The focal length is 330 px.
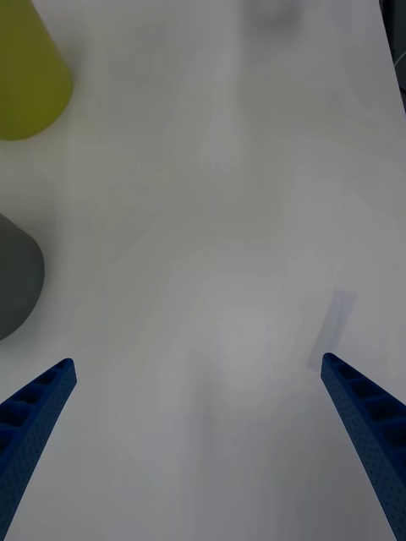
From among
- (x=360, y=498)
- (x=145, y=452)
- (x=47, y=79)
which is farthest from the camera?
(x=47, y=79)

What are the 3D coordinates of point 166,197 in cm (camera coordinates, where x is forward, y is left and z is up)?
(41.8, 4.5, 9.4)

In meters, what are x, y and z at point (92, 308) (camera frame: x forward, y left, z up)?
(0.391, 0.128, -0.043)

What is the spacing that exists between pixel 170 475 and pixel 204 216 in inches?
10.85

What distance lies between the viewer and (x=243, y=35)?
0.468 metres

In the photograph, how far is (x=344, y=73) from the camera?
0.423 meters

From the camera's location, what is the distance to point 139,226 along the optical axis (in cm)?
41.1

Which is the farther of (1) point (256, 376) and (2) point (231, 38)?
(2) point (231, 38)

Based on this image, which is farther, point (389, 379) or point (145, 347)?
point (145, 347)

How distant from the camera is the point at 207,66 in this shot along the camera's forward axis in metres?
0.465

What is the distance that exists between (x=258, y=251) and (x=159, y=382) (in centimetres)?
17.7

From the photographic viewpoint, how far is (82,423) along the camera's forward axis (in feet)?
1.146

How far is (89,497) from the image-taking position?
32.4 cm

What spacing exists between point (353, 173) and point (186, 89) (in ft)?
0.839

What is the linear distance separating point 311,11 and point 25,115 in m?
0.425

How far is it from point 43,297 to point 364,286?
14.50 inches

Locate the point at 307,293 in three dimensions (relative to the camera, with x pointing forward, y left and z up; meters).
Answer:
(0.347, -0.110, -0.022)

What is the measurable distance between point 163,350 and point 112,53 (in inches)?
18.14

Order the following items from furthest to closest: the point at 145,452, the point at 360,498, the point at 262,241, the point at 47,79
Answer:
the point at 47,79 > the point at 262,241 > the point at 145,452 > the point at 360,498

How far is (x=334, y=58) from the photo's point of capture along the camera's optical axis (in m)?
0.431

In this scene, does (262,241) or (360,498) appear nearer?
(360,498)

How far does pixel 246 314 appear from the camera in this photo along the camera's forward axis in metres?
0.353

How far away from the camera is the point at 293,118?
41.5cm
